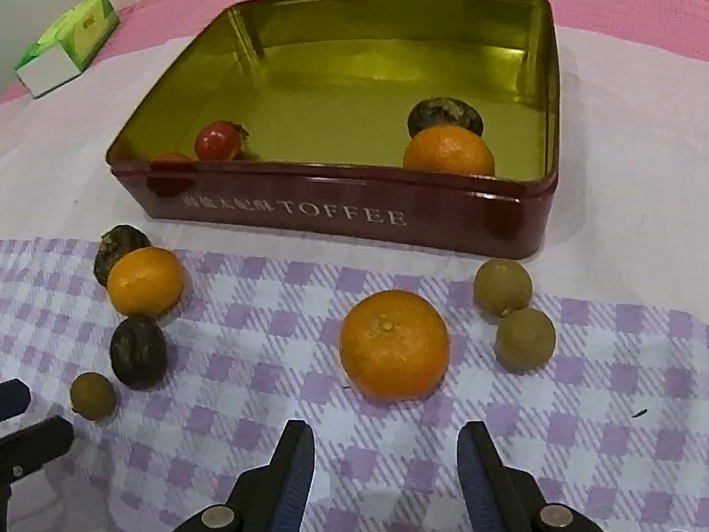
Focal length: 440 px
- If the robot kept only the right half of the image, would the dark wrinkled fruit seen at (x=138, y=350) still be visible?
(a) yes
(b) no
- b
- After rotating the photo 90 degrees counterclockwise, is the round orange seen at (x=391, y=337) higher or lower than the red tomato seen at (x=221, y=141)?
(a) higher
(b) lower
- a
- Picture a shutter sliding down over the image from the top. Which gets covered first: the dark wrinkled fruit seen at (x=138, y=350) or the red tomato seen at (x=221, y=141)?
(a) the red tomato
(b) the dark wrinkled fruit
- a
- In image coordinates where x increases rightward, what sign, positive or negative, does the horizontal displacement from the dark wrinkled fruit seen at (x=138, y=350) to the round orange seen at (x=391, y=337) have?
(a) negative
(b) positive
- b
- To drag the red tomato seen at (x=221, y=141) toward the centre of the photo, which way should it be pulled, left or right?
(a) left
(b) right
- b
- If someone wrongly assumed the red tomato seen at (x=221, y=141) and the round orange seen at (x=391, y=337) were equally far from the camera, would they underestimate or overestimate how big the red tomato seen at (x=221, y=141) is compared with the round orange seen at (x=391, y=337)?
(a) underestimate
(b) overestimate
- a
